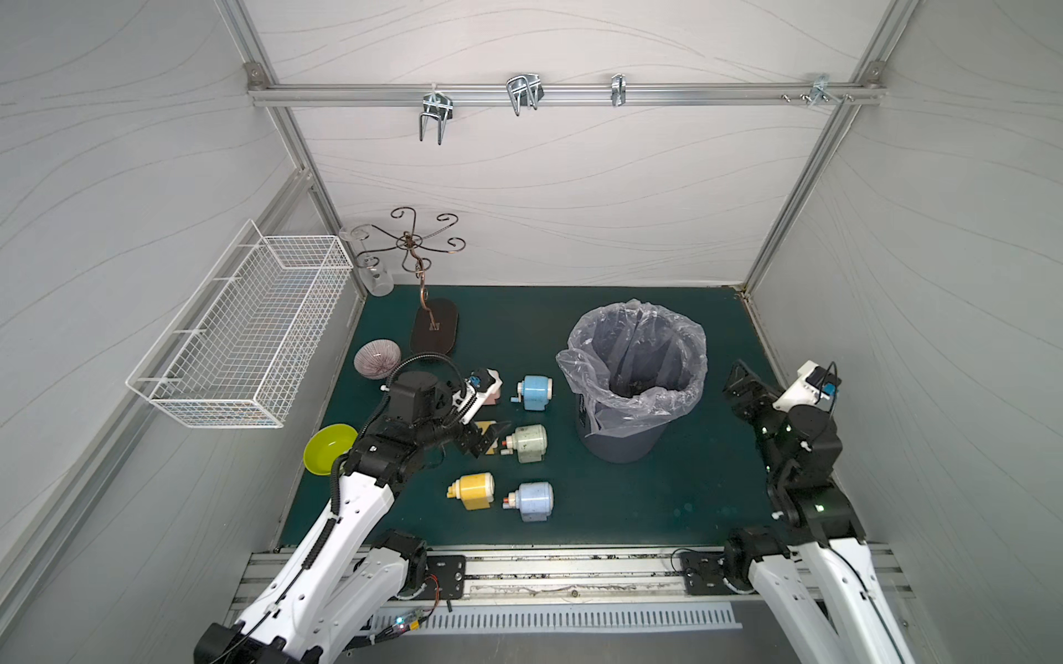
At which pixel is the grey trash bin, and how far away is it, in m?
(629, 447), 0.898 m
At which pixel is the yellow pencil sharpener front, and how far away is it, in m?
(476, 491), 0.781 m
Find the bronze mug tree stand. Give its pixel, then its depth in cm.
(434, 325), 111.4 cm
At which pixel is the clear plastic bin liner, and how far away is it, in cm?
(633, 363), 87.8 cm
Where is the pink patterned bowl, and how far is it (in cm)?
(375, 354), 104.3 cm
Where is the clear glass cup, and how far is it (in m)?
(377, 280), 1.019 m
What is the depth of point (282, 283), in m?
0.81
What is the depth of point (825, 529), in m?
0.50
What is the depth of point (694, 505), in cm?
83.7
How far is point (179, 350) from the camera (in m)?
0.60
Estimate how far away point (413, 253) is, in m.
0.91
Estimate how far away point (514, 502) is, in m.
0.77
